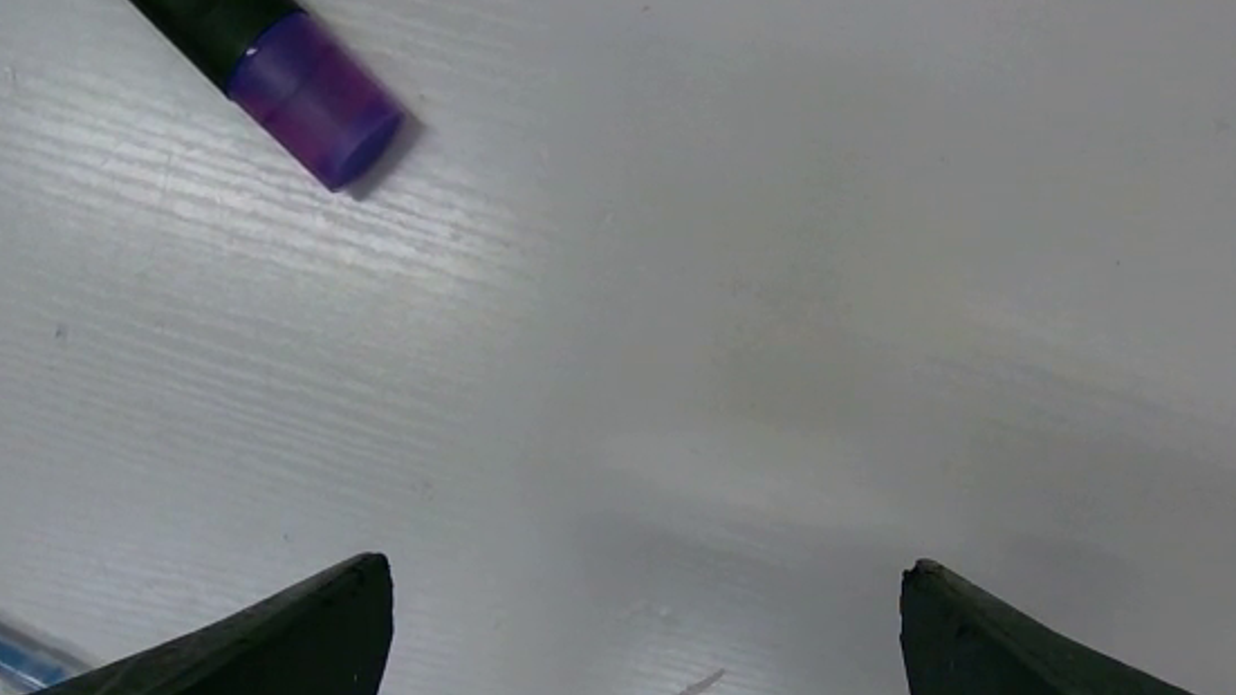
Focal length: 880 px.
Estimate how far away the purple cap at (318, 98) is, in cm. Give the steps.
Actual size ≈ 2.5 cm
Edge pixels: (280, 140), (353, 61)
Size in pixels = sqrt((353 - 280)^2 + (140 - 61)^2) = 108 px
Distance = focal length * actual size / size in pixels = 880 * 2.5 / 108 = 20.4 cm
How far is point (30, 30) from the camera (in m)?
0.211
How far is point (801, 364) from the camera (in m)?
0.229
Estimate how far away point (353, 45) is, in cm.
21.4
